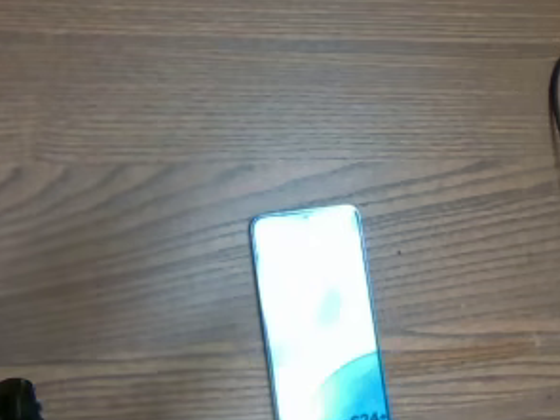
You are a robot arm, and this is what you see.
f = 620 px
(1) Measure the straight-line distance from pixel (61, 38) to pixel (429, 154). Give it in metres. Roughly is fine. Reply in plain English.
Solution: Around 0.27 meters.
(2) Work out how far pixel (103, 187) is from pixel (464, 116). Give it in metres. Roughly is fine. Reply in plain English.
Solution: Around 0.26 meters.
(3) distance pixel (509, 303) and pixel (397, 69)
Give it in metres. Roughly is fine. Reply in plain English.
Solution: Roughly 0.19 meters in a straight line.
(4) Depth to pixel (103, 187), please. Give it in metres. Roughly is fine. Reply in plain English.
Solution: It's roughly 0.41 meters from the lens.
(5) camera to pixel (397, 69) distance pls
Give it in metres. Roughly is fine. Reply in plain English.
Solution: Pixel (397, 69) sits about 0.46 meters away.
